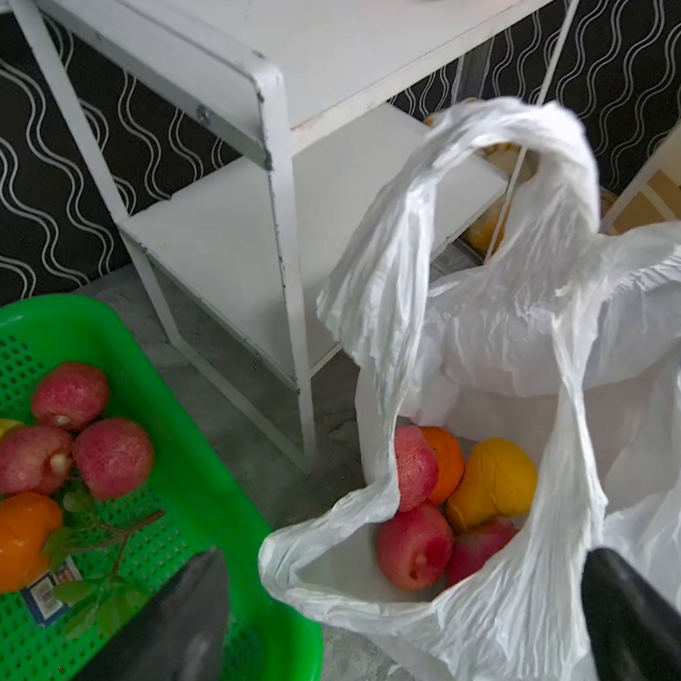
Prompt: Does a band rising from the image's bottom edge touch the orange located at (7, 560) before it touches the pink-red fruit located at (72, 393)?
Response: Yes.

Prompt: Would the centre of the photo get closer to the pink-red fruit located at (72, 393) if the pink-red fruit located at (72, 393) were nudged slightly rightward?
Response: Yes.

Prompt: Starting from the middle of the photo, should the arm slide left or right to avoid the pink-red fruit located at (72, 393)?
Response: Right.

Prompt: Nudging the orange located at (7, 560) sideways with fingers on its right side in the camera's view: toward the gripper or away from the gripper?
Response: Away from the gripper.

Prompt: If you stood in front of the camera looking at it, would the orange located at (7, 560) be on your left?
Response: No.

